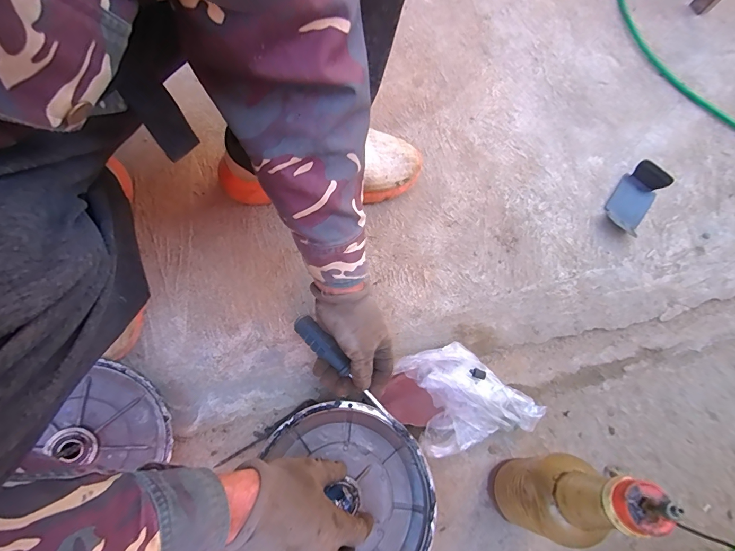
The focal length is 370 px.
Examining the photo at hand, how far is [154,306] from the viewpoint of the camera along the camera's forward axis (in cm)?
50.2

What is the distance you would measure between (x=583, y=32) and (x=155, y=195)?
769 millimetres

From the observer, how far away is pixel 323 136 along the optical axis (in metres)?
0.31

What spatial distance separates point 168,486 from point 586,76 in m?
0.82

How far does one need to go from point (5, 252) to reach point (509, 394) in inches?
19.52

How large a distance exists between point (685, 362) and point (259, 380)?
62.4cm

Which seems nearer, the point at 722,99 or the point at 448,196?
the point at 448,196

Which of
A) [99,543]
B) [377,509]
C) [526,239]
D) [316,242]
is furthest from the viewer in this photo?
[526,239]

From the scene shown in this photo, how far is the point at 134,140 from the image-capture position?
21.36 inches

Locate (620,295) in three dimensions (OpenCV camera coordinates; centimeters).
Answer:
(38.8, 3.1, 56.6)

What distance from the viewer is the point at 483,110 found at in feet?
2.00

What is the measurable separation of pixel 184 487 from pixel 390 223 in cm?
39.8

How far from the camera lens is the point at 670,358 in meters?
0.55

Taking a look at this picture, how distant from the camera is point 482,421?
1.562 feet

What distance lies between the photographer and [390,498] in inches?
17.39

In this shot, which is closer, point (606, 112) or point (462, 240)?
point (462, 240)

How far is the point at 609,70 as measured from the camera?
64.2cm

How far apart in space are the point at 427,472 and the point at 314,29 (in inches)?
18.02

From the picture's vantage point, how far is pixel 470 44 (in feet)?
2.10

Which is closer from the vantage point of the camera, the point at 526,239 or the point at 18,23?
the point at 18,23

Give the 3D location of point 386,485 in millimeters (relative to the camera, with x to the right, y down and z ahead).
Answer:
(23, 254, 447)

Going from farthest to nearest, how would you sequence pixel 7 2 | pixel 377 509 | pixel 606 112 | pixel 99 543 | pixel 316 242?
pixel 606 112
pixel 377 509
pixel 316 242
pixel 99 543
pixel 7 2

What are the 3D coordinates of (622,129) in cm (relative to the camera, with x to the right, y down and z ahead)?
(42.1, -24.1, 61.0)
